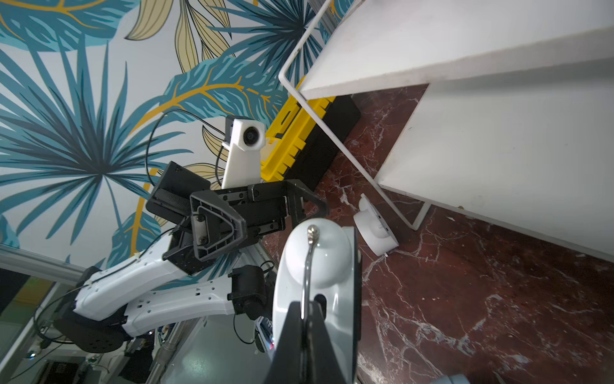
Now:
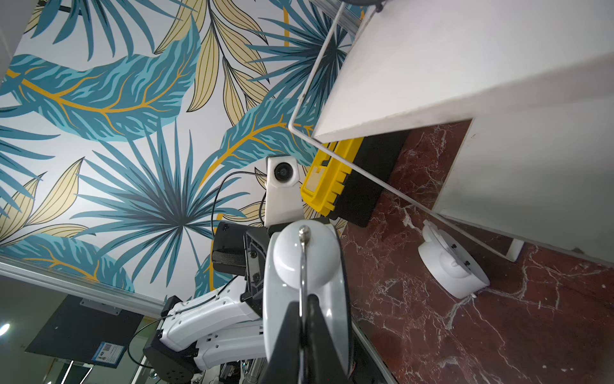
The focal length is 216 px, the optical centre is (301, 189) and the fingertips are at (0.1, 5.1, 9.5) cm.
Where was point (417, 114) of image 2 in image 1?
[409, 73]
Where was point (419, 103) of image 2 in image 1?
[412, 65]
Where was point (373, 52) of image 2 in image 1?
[366, 26]
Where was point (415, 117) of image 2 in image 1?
[405, 76]
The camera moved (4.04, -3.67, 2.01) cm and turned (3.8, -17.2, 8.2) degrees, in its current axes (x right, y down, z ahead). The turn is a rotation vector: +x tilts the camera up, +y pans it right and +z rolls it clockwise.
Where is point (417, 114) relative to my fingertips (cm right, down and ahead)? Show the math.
In image 1: (409, 73)
Lens distortion: small, but non-square pixels can throw off triangulation
Depth by eye: about 8.6 cm
Right of the camera: about 4.6 cm
Down from the camera: about -2.8 cm
From the fingertips = (right, down, depth) - fingertips = (4.6, -2.8, 8.6) - (0.1, 5.1, 9.5) = (4.5, -7.9, -0.9) cm
Between the fingers? no
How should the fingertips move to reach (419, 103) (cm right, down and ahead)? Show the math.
In image 1: (412, 65)
Lens distortion: small
With the camera's turn undone = (412, 65) rotated by (-3.8, 17.2, -8.2) degrees = (481, 37)
Parallax in y = 37 - 103 = -66 px
Pixels from centre = 37 - 189 = -152 px
Depth = (focal length * move down - pixels from centre * move ahead) / parallax = (216 * (-3.67) - (-152) * 2.01) / (-66) = (-792.72 - (-305.52)) / (-66) = -487.2 / (-66) = 7.4 cm
Right of the camera: about 4.0 cm
Down from the camera: about -2.7 cm
From the fingertips = (right, down, depth) - fingertips = (4.0, -2.7, 7.4) - (0.1, 5.1, 9.5) = (3.9, -7.8, -2.1) cm
Between the fingers? no
